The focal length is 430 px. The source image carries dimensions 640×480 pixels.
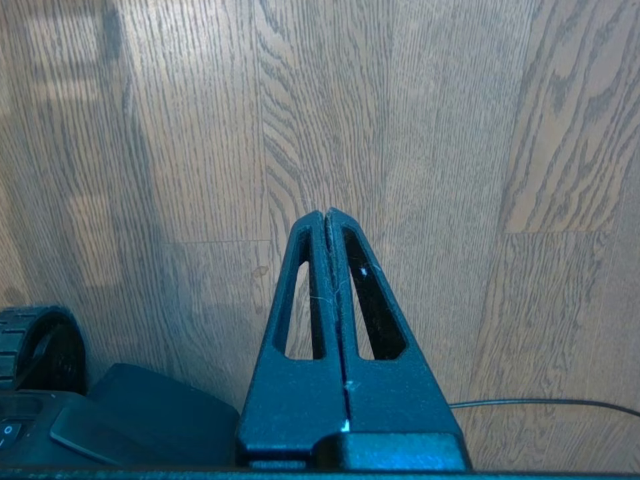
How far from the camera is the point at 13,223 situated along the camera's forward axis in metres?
0.47

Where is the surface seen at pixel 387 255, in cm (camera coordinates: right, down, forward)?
(7.5, 1.8, 49.3)

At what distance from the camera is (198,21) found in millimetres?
394

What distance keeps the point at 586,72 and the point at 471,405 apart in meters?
0.42

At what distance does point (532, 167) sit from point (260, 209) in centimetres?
28.6

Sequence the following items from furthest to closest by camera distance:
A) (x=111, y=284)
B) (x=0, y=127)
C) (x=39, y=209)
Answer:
(x=111, y=284) > (x=39, y=209) > (x=0, y=127)

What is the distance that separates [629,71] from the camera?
1.394 ft

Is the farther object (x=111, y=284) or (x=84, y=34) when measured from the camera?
(x=111, y=284)

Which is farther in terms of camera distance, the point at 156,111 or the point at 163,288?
the point at 163,288

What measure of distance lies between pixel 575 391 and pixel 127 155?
0.63 metres

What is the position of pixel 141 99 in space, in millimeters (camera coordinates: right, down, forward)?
(-180, -141, 420)

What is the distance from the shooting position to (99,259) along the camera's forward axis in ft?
1.62

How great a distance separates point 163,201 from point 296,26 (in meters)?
0.23

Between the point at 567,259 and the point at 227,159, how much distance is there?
39.2 cm

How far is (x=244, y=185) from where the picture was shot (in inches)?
18.11

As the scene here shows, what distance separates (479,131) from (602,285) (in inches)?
9.64

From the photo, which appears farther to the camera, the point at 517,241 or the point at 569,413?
the point at 569,413

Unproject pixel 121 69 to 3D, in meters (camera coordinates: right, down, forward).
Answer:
(-0.195, -0.167, 0.408)

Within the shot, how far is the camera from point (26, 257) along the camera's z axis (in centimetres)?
49.0

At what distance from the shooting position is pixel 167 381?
515 millimetres

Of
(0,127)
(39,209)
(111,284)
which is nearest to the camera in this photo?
(0,127)

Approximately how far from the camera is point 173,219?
1.558ft

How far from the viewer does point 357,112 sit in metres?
0.43
